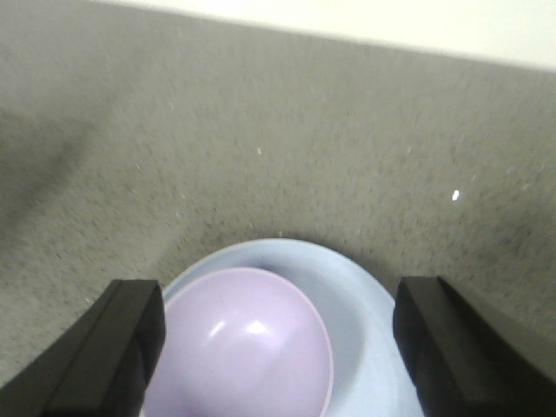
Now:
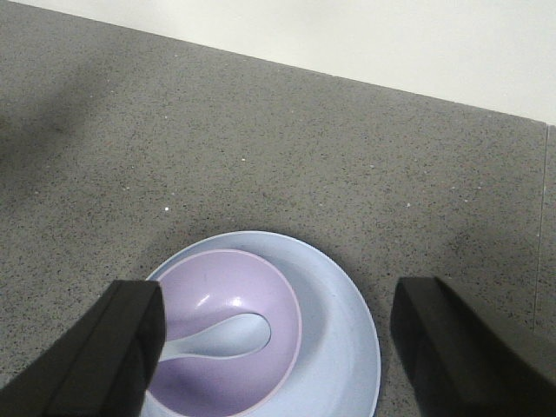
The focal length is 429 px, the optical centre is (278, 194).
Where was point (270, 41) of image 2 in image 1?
[283, 7]
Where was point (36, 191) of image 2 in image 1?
[37, 201]
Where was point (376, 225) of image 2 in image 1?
[417, 222]
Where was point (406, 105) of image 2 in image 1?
[447, 71]
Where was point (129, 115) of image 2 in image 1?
[132, 106]
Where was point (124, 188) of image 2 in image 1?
[130, 191]
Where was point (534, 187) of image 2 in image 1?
out of view
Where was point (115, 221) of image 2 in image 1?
[122, 231]
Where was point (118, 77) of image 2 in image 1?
[118, 63]
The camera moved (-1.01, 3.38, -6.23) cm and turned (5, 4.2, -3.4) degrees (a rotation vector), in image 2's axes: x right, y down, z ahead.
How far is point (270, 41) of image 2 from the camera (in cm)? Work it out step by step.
Match in image 1: (283, 7)
Lens distortion: small
Without the rotation = (283, 7) rotated by (-5, -4.2, 3.4) degrees = (262, 50)
Parallax in y = 50 - 41 = 9 px, too small to triangulate
Depth by eye ≈ 60.4 cm
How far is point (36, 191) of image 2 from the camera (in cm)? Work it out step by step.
Match in image 1: (37, 201)
Lens distortion: small
Without the rotation = (37, 201) rotated by (-5, -4.2, 3.4) degrees = (-8, 224)
Parallax in x = -8 - 36 = -44 px
Pixels from centre = -8 - 278 = -286 px
Depth = (focal length * move right - pixels from centre * move ahead) / parallax = (429 * (-1.01) - (-286) * (-6.23)) / (-44) = (-433.29 - 1781.78) / (-44) = -2215.07 / (-44) = 50.3 cm
